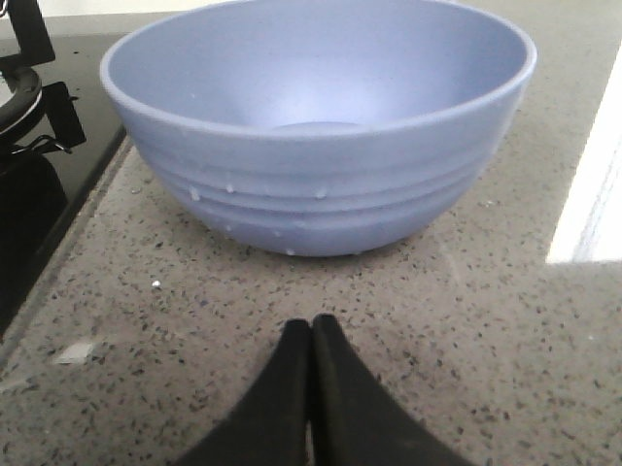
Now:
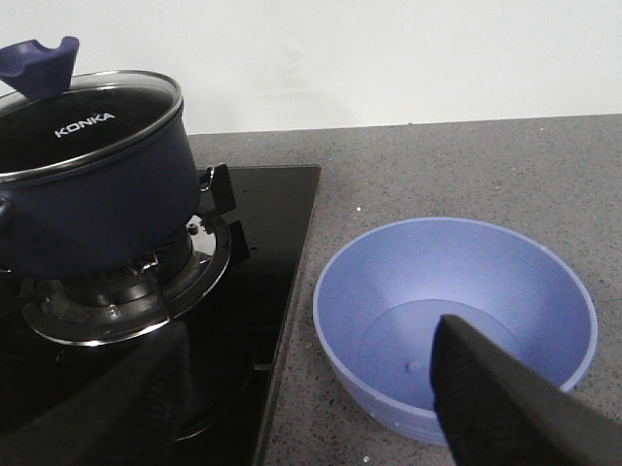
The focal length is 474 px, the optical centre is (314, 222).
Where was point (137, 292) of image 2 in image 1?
out of view
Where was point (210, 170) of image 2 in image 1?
out of view
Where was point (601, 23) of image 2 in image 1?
out of view
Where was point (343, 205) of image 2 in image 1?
hidden
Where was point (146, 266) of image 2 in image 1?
out of view
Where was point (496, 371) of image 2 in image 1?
on the gripper
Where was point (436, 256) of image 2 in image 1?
[316, 62]
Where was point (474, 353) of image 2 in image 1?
on the gripper
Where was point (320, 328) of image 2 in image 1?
[105, 71]
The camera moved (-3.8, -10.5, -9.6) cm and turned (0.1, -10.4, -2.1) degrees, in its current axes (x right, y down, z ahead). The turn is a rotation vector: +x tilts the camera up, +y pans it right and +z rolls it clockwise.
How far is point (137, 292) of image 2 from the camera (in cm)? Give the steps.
Same point in image 1: out of view, so can't triangulate
Estimated depth ≈ 37.1 cm
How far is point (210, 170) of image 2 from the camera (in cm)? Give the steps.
Same point in image 1: out of view, so can't triangulate
Estimated depth ≈ 42.6 cm
